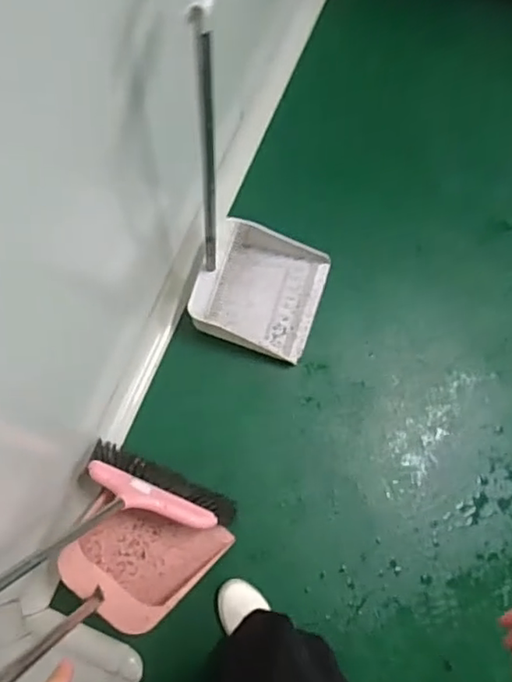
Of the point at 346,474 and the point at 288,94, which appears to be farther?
the point at 288,94

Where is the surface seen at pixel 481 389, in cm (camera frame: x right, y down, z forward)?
(41.5, 10.2, 122.0)

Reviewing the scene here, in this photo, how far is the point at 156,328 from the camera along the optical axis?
3.833 feet

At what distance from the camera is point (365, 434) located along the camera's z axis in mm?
1176

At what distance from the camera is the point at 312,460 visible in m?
1.160

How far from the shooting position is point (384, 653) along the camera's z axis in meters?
1.042

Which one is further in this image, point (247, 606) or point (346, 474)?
point (346, 474)

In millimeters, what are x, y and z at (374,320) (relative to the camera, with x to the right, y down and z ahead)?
(221, -30, 1245)

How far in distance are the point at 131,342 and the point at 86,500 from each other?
307 mm

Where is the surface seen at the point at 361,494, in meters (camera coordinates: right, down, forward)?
(0.193, 0.292, 1.149)

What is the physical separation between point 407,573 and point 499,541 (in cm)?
17.6

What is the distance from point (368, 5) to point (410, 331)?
26.15 inches

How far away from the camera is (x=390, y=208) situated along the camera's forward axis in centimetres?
128.9

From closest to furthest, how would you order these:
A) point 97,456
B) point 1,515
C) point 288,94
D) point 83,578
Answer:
1. point 1,515
2. point 83,578
3. point 97,456
4. point 288,94

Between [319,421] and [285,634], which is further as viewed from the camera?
[319,421]

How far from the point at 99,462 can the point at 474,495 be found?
69.1 cm

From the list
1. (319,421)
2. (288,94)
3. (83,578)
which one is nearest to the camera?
(83,578)

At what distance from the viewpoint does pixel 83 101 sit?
69.6 cm

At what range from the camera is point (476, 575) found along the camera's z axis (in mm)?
1102

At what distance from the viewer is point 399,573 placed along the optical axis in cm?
109.9

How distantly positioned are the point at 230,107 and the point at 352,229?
0.324 metres

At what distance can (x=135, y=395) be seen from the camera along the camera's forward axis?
45.38 inches

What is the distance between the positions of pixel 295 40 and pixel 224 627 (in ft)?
3.757
